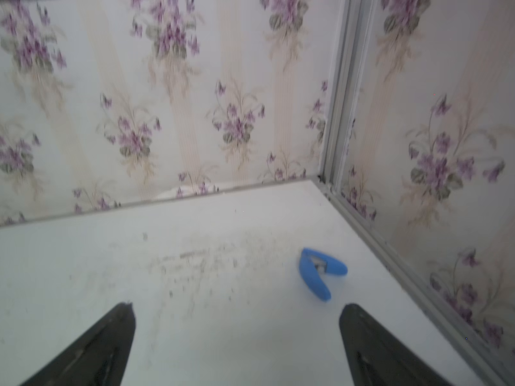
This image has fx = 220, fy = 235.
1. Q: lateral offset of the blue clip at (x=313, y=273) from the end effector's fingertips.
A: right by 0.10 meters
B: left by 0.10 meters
A
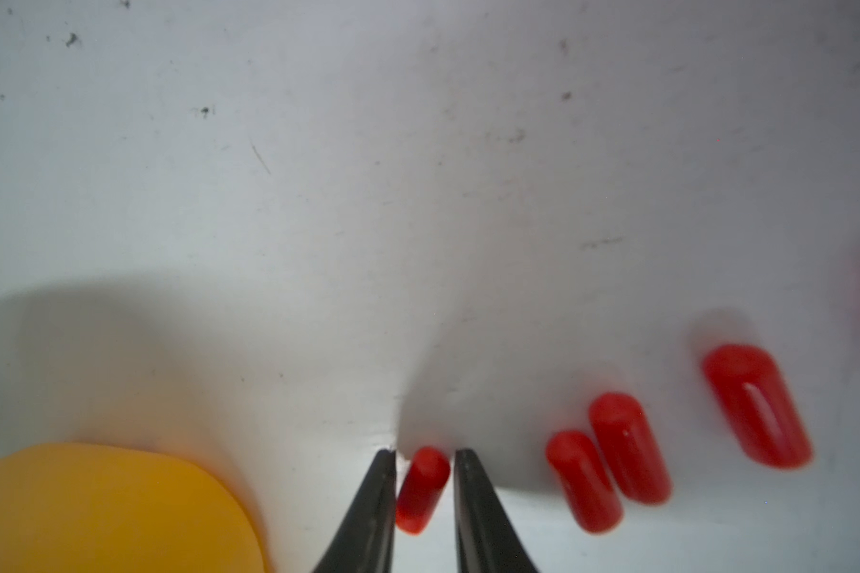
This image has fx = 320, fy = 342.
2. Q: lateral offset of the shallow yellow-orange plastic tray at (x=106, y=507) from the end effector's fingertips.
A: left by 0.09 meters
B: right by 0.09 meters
A
